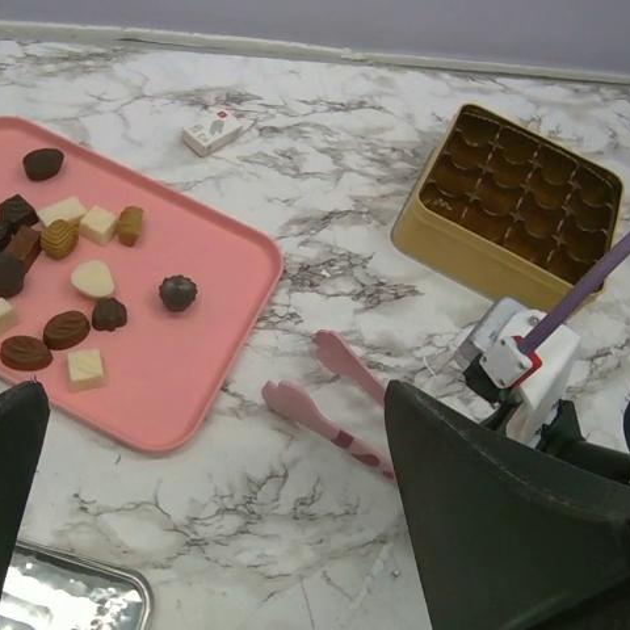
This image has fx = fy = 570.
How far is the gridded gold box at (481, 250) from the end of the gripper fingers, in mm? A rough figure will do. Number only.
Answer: 416
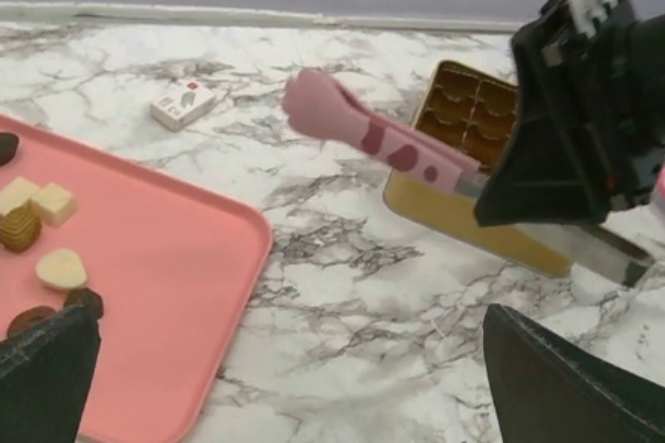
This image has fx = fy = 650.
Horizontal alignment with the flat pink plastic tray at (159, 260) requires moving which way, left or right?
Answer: left
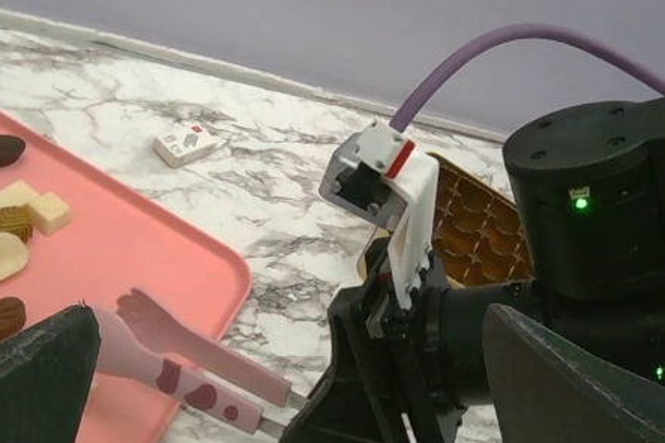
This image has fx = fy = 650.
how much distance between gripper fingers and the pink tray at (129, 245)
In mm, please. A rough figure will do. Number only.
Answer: 406
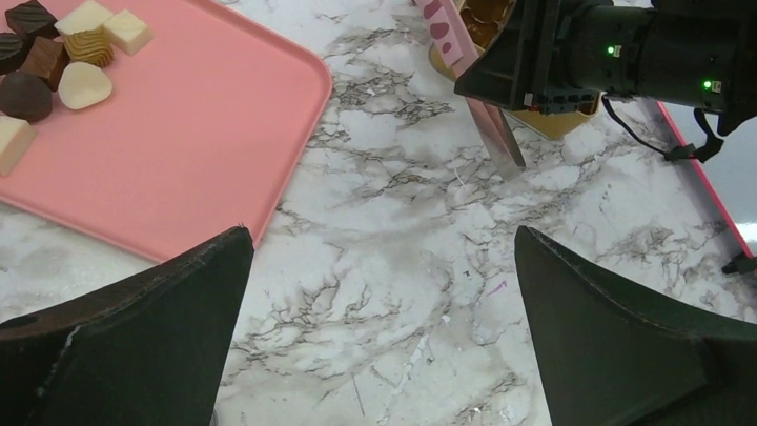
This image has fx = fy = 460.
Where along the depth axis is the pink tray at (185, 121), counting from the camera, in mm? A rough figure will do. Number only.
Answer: 364
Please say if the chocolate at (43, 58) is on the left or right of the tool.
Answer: left
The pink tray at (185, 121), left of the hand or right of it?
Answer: left
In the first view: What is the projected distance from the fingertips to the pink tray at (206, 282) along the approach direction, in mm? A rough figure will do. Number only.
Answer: 252
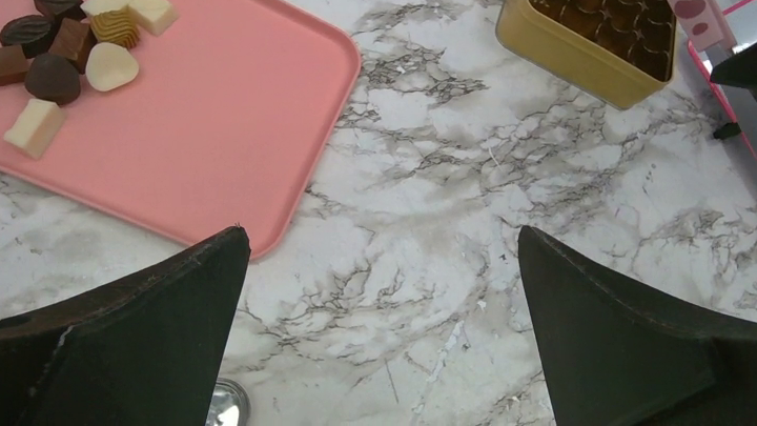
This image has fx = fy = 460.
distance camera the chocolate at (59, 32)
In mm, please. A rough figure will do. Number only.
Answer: 323
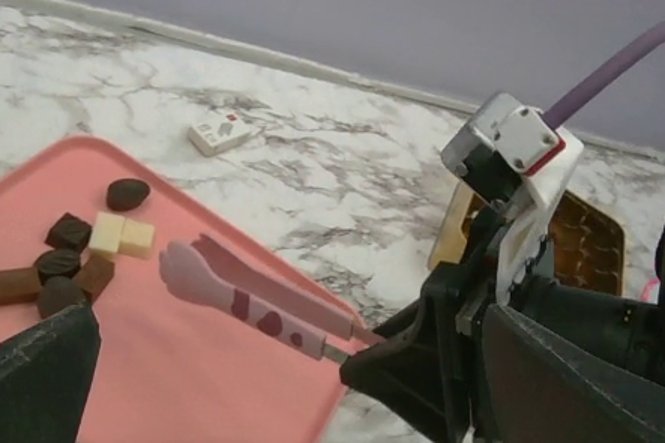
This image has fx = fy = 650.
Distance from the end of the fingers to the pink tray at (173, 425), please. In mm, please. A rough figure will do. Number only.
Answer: 318
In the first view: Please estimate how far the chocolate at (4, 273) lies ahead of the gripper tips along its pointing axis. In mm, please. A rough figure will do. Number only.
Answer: 223
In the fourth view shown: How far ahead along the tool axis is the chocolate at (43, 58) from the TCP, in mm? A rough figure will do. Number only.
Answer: 196
